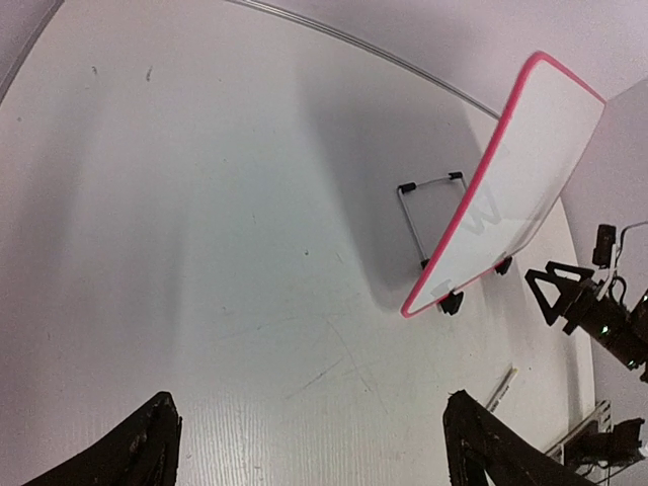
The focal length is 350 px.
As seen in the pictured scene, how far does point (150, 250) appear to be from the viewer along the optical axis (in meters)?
0.271

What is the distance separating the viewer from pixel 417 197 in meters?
0.452

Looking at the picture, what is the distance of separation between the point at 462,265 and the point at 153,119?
0.352 meters

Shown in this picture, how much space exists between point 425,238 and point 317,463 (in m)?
0.298

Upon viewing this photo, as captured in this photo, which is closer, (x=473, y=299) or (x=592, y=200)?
(x=473, y=299)

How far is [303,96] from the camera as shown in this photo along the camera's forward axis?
416 mm

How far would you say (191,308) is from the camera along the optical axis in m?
0.272

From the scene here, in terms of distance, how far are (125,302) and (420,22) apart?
61.7cm

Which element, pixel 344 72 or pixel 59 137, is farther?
pixel 344 72

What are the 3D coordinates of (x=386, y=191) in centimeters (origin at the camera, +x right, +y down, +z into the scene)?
(8.9, -5.7, 42.7)

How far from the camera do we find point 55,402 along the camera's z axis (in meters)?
0.192

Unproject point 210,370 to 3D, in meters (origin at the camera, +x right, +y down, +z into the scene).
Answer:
(-0.087, 0.110, 0.262)

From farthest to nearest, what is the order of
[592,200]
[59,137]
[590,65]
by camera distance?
1. [592,200]
2. [590,65]
3. [59,137]

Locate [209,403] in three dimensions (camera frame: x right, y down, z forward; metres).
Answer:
(-0.087, 0.136, 0.251)

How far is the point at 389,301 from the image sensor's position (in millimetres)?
371

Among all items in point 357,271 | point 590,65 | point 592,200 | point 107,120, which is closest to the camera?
point 107,120

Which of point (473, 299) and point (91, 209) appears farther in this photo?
point (473, 299)

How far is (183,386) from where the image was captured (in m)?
0.247

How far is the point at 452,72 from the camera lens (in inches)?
24.70

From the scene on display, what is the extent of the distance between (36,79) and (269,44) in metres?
0.304

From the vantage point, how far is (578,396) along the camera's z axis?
0.540 metres

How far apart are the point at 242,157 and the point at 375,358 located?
0.249 meters

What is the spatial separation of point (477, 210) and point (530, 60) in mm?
129
